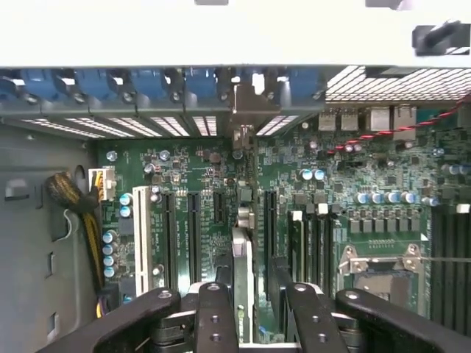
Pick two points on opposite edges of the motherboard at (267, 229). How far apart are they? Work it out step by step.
Actual span ≈ 27.2 cm
Opposite edges: (103, 252), (432, 208)
Span in pixels = √((432 − 103)² + (252 − 208)²) = 332 px
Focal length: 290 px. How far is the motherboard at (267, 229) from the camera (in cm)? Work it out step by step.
Depth = focal length × actual span / span in pixels = 290 × 27.2 / 332 = 23.8 cm
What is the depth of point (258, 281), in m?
0.233
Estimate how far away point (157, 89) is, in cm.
11.4
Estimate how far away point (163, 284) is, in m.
0.230
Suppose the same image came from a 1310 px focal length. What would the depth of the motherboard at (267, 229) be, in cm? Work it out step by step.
Depth = focal length × actual span / span in pixels = 1310 × 27.2 / 332 = 107.3 cm
